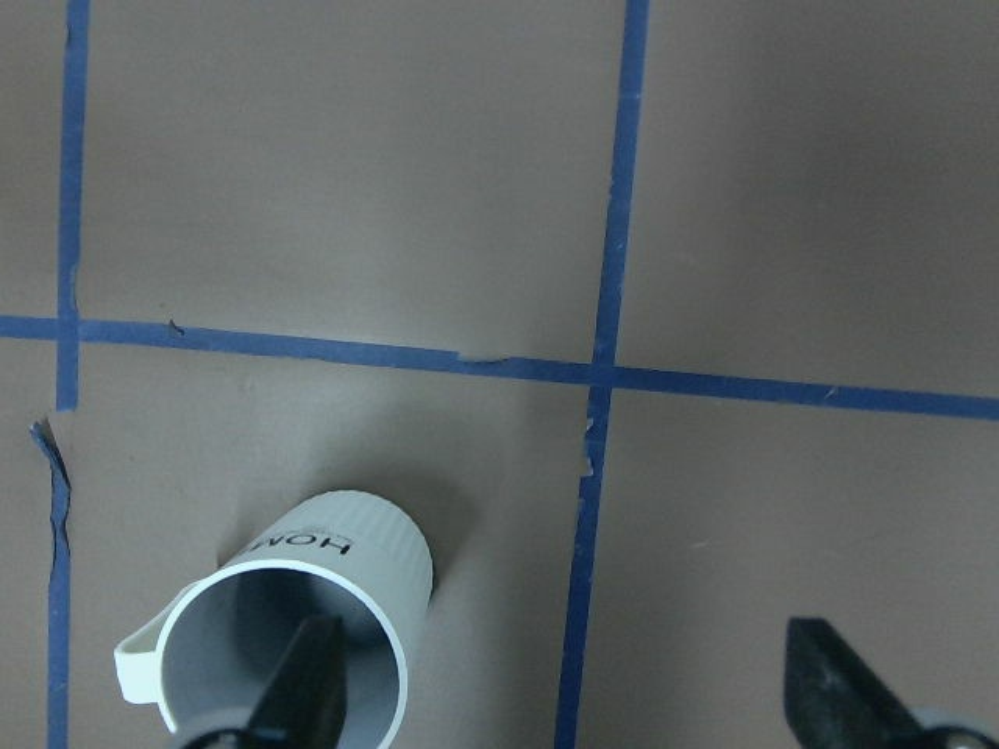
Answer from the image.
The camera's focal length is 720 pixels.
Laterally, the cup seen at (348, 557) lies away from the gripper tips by 0.067 meters left.
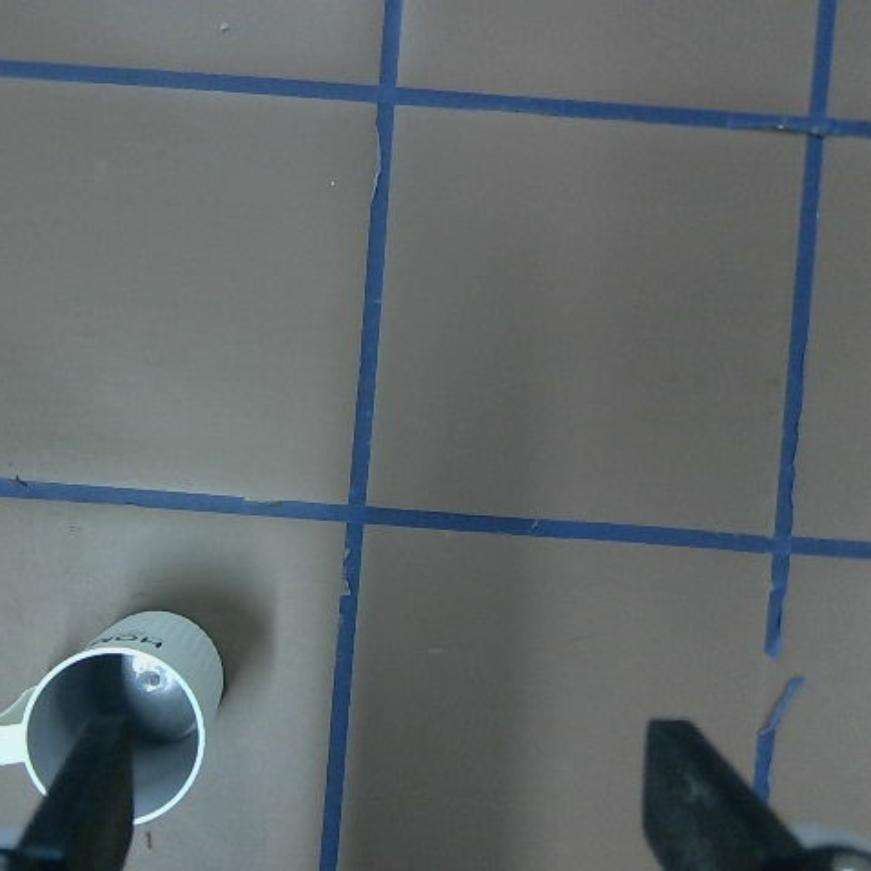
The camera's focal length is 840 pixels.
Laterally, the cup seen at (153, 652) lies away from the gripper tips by 0.090 meters left.
